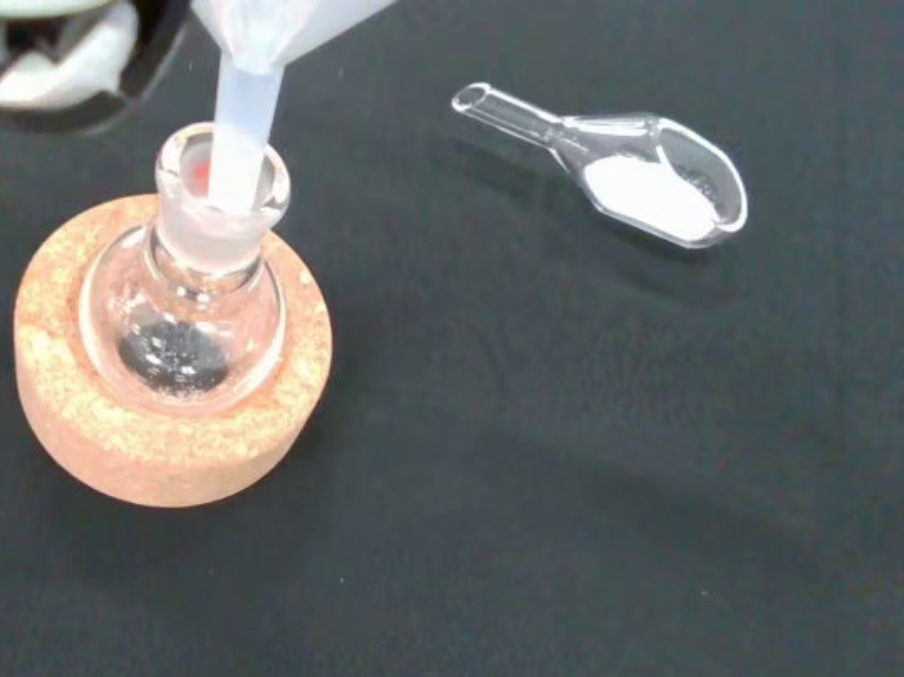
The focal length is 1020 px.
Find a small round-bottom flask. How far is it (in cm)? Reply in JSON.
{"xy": [183, 305], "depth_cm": 23.4}
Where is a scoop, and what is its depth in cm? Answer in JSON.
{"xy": [644, 168], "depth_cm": 34.9}
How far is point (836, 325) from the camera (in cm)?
36.2
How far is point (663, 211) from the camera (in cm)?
35.1
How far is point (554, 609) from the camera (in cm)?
28.7
